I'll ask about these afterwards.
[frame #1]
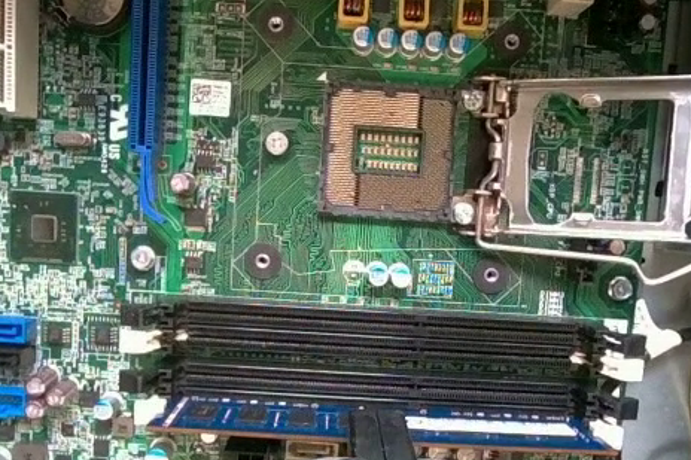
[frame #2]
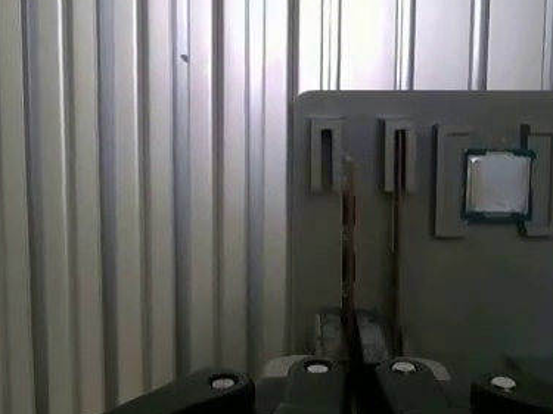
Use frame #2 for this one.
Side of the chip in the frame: right.
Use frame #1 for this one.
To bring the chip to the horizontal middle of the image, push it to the right.
